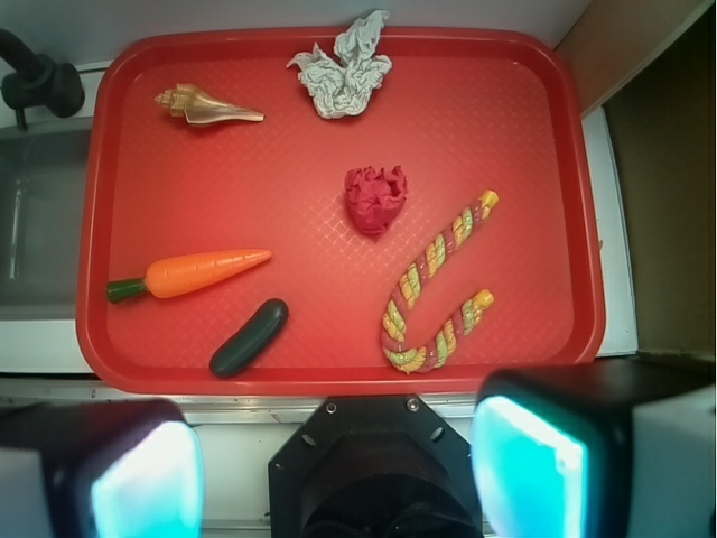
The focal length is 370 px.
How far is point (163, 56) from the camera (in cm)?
29.8
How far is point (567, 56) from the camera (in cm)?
30.0
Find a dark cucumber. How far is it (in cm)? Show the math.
Position in the image: (249, 336)
Edges: (215, 376), (286, 303)
Span in pixels = √((286 - 215)² + (376 - 303)²) = 102 px
Real span ≈ 7.2 cm
Distance from the camera = focal length · real span / span in pixels = 370 · 7.2 / 102 = 26.1 cm
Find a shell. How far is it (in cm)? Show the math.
Position in the image: (208, 109)
Edges: (202, 124), (213, 97)
Span in pixels = √((213 - 202)² + (124 - 97)²) = 29 px
Real span ≈ 2.3 cm
Distance from the camera = focal length · real span / span in pixels = 370 · 2.3 / 29 = 29.3 cm
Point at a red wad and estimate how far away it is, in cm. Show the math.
Position in the image: (375, 198)
Edges: (374, 168), (377, 235)
Span in pixels = √((377 - 374)² + (235 - 168)²) = 67 px
Real span ≈ 5.0 cm
Distance from the camera = focal length · real span / span in pixels = 370 · 5.0 / 67 = 27.6 cm
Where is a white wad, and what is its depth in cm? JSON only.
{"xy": [343, 67], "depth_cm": 29.9}
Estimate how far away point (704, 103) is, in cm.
20.9
